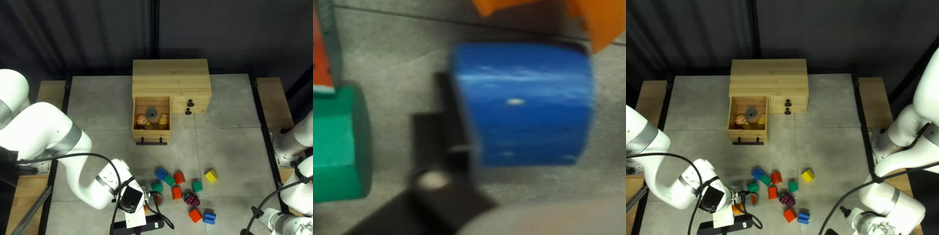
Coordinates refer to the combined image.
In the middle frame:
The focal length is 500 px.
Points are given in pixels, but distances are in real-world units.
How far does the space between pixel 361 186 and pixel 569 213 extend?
88mm

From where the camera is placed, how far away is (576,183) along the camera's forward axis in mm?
222

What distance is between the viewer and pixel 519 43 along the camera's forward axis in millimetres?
155

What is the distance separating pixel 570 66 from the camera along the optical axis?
15.0cm

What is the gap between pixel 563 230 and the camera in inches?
3.16

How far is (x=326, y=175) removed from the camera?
151 mm

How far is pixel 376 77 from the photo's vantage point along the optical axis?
0.17 metres

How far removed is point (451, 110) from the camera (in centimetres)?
12.8

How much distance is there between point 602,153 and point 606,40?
0.07 metres

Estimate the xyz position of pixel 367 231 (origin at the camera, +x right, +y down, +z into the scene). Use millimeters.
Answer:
(-21, 23, 102)

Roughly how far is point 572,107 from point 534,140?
1.5 centimetres

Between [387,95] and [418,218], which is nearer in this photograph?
[418,218]

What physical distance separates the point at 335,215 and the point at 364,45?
0.09 meters

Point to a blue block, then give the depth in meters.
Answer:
[526, 103], 0.149 meters

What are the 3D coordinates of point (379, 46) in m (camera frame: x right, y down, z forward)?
(-0.030, -0.024, 0.164)

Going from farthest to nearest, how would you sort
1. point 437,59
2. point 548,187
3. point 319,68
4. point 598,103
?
point 548,187 → point 598,103 → point 437,59 → point 319,68

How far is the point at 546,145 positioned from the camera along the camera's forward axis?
158mm

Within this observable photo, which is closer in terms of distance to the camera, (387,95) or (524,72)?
(524,72)
